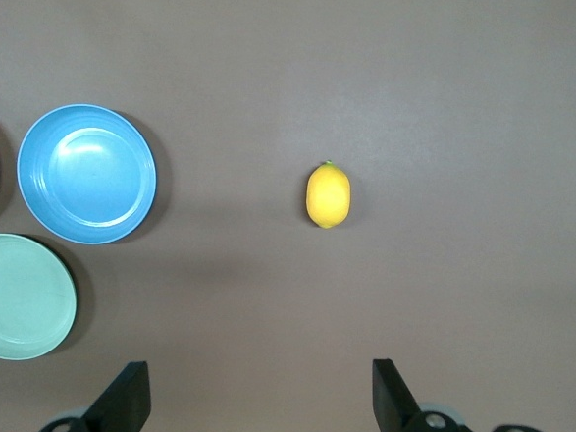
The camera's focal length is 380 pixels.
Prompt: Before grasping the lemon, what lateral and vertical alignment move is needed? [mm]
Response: 69 to the right and 77 up

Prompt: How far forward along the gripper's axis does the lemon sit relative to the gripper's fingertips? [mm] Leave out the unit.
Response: 343

